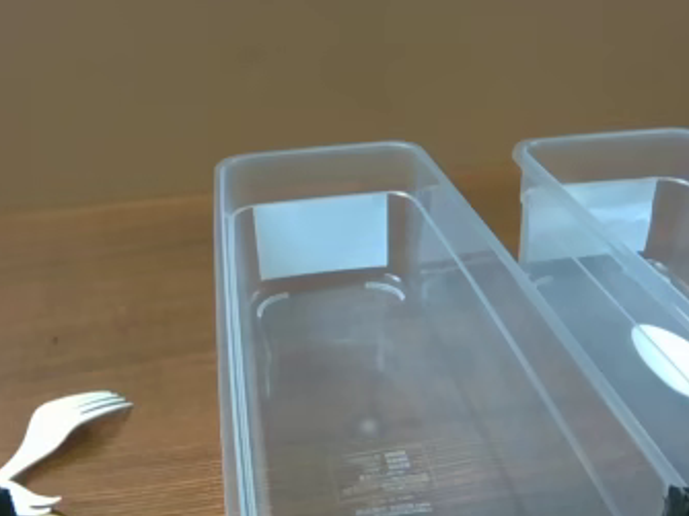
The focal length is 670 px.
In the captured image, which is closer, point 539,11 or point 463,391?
point 463,391

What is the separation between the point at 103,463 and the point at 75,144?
335 millimetres

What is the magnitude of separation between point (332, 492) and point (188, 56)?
1.277 feet

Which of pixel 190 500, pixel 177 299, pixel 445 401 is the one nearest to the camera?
pixel 190 500

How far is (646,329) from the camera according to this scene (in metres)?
0.319

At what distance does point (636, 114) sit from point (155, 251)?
0.475 meters

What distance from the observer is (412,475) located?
317 mm

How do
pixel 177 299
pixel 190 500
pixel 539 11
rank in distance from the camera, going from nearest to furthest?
1. pixel 190 500
2. pixel 177 299
3. pixel 539 11

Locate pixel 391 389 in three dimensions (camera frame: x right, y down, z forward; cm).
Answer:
(2.6, 7.4, 37.1)

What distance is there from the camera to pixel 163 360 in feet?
1.314

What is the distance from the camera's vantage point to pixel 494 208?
56.5 centimetres

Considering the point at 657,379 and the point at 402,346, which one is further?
the point at 402,346

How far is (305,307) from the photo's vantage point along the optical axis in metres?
0.446

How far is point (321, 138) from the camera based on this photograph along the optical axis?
0.614 m

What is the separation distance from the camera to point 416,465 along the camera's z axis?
1.058ft

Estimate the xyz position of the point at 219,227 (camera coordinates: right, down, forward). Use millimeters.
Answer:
(-64, -15, 341)

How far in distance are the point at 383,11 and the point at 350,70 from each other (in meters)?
0.056

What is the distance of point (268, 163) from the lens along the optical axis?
41.8 centimetres

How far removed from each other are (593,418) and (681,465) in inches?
4.79

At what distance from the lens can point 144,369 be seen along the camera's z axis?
15.56 inches

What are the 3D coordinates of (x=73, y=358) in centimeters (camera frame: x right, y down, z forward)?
(-16.6, 6.2, 40.5)

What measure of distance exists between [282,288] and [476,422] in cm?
17.1

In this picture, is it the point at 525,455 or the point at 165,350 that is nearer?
the point at 525,455
